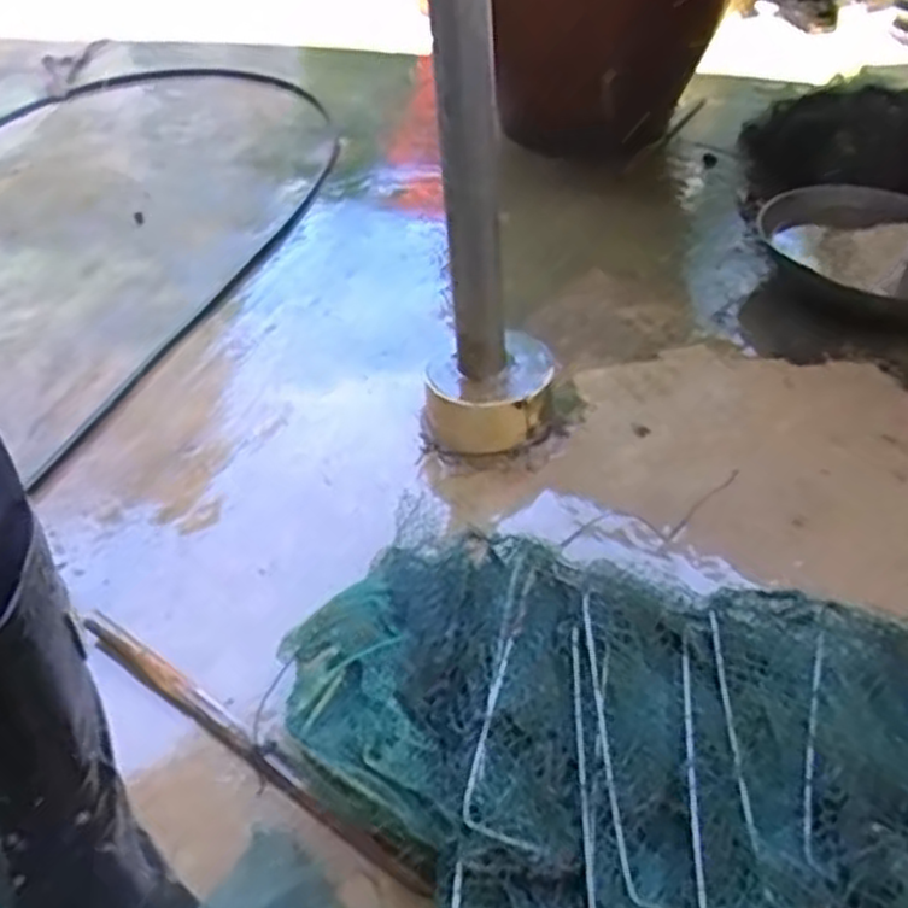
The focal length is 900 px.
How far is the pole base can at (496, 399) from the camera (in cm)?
108.8
